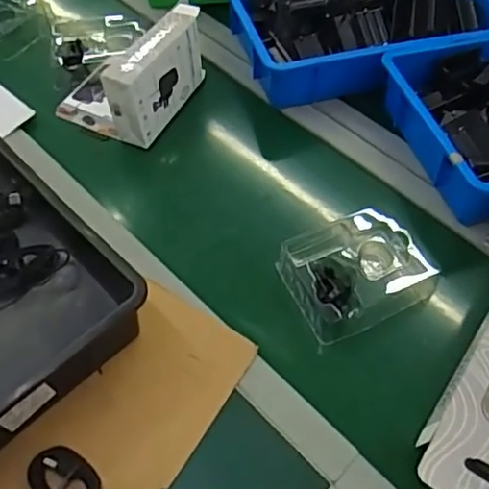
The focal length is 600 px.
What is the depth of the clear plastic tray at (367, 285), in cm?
71.9
